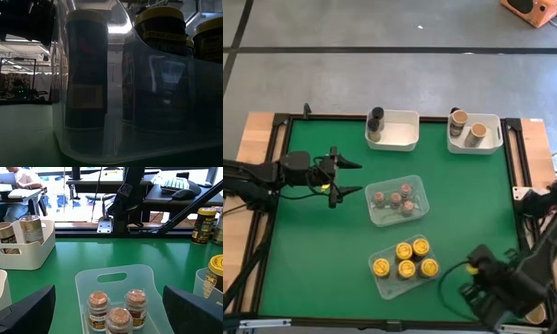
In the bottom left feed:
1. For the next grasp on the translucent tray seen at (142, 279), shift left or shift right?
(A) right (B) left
A
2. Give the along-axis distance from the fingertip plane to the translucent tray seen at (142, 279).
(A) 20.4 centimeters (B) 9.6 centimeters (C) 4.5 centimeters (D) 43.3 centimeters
A
